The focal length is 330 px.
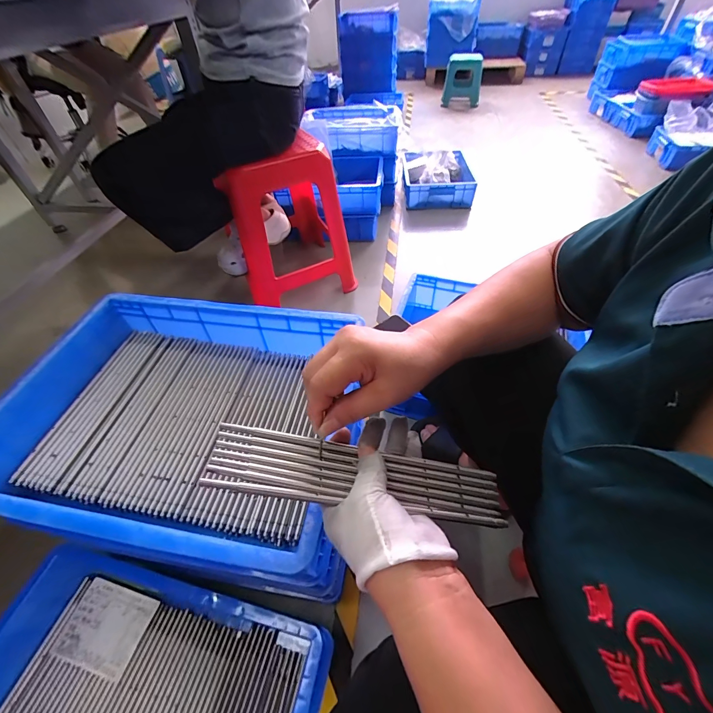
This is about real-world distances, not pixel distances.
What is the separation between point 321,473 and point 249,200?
0.813 m

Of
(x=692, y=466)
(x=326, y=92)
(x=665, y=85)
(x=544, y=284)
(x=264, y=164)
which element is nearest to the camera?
(x=692, y=466)

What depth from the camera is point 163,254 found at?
1226 mm

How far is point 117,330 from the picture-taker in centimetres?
51.9

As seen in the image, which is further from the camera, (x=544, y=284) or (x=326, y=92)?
(x=326, y=92)

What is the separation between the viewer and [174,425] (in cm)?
43.9

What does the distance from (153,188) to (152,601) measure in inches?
33.01

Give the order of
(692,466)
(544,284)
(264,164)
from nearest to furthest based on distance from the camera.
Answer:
(692,466), (544,284), (264,164)

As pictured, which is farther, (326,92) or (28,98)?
(326,92)

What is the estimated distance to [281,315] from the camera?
0.470m

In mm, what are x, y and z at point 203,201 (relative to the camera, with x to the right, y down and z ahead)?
(-387, -393, 842)

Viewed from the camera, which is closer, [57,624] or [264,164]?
[57,624]

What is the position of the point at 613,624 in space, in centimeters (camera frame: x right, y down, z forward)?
(12.4, 12.9, 16.0)

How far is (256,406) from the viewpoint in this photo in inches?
18.14

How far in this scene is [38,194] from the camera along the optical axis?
4.195 feet

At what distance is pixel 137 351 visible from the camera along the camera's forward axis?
512 millimetres

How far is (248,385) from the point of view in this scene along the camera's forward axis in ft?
1.572

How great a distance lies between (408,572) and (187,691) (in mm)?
465

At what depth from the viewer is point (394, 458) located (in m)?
0.303

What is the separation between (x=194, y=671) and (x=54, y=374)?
1.440ft

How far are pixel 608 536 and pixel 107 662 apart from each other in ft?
2.055

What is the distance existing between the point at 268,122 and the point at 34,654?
103.2 cm

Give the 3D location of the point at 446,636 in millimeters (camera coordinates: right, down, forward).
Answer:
(51, 160, 191)
